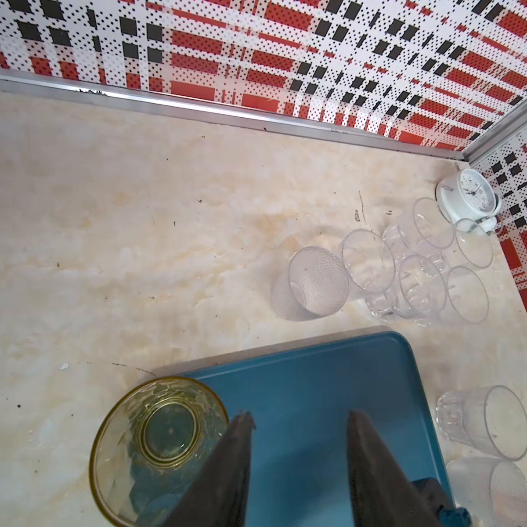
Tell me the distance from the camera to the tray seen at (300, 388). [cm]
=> Close to 38.1 centimeters.
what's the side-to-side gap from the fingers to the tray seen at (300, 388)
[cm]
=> It's 0.4 centimeters right.
